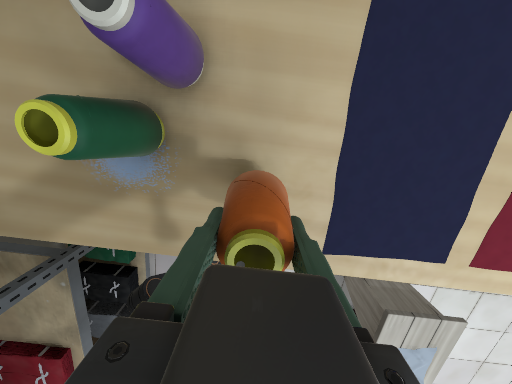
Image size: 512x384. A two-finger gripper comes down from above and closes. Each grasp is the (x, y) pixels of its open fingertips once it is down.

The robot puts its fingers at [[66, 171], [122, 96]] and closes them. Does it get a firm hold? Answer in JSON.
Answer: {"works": true}

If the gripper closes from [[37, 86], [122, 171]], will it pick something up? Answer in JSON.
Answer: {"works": true}

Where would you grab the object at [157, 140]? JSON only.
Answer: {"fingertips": [[79, 79], [100, 171]]}

